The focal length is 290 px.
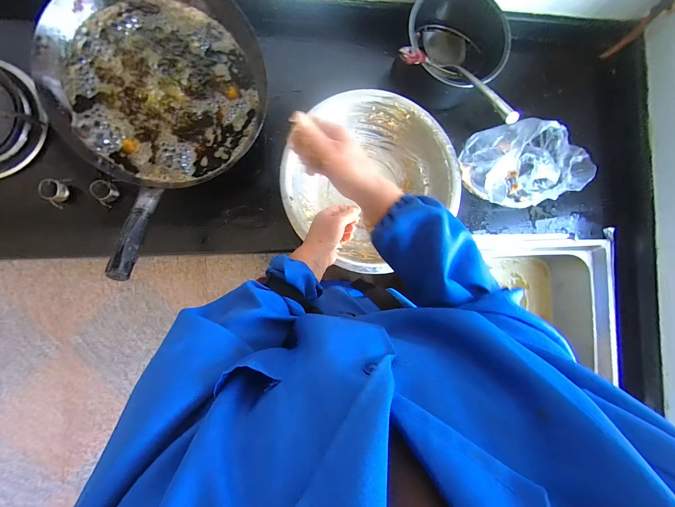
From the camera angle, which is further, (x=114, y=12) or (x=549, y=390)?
(x=114, y=12)

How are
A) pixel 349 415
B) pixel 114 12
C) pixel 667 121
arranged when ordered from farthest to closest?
1. pixel 667 121
2. pixel 114 12
3. pixel 349 415

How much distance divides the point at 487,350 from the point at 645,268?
875mm

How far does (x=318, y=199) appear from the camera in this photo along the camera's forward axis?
0.669 m

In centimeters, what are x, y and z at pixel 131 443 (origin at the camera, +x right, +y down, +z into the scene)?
(-15.5, 14.3, 22.0)

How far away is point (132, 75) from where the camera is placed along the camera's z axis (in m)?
0.519

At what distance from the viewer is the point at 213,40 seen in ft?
1.767

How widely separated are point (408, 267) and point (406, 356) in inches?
5.47

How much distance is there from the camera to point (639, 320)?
79.5 cm

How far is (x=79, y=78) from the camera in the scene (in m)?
0.510

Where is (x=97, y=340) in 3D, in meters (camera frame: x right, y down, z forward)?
(-1.073, 0.390, 1.309)

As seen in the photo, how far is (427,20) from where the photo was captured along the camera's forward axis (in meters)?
0.670

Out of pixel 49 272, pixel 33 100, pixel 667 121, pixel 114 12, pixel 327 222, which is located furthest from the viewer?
pixel 49 272

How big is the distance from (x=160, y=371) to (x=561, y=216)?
0.891 m

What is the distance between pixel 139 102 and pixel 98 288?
1.133 m

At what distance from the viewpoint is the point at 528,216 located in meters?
0.730

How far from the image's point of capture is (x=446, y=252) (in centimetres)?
32.9

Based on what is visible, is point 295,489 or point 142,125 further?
point 142,125

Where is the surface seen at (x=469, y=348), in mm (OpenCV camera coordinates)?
(118, 85, 261)

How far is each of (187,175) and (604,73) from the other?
1.016 m

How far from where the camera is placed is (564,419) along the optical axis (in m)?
0.192

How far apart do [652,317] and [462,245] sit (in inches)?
30.94

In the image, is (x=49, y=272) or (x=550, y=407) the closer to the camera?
(x=550, y=407)
